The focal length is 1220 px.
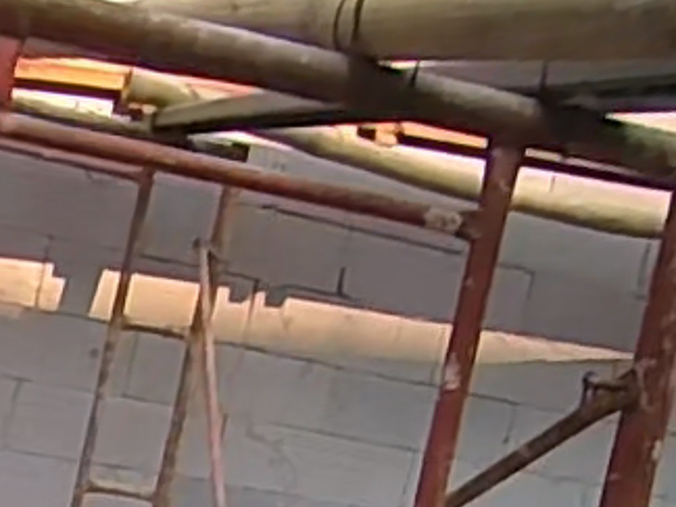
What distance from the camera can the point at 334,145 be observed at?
2965 millimetres

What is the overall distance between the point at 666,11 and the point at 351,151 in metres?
2.273

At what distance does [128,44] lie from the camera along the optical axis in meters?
0.950

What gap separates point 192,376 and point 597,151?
1828 mm

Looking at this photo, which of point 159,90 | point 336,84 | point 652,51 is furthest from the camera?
point 159,90

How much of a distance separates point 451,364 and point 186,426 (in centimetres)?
188.5

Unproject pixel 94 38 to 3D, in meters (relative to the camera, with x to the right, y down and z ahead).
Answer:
(-0.189, -0.167, 0.941)

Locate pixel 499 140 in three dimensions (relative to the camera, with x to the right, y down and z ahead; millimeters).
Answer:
(132, -93, 1031)

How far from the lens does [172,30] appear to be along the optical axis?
36.93 inches

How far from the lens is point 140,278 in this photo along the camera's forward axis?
292.6 centimetres

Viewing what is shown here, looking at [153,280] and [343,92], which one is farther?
[153,280]

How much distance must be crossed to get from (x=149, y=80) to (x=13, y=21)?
1.800m

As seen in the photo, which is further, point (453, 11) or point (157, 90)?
point (157, 90)

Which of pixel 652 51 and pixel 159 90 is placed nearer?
pixel 652 51

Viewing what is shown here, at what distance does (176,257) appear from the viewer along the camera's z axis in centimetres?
288.5

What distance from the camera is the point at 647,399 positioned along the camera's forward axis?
1076 millimetres

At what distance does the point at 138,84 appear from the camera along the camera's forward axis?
2.699 meters

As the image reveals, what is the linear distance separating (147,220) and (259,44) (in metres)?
1.970

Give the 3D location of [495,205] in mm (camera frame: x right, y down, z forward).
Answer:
(130, -40, 1037)

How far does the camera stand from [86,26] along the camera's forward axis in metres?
0.931

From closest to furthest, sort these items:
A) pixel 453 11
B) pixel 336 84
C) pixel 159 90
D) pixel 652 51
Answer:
pixel 652 51 < pixel 453 11 < pixel 336 84 < pixel 159 90

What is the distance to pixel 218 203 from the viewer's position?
112.52 inches

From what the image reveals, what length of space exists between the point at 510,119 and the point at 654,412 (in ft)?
0.926
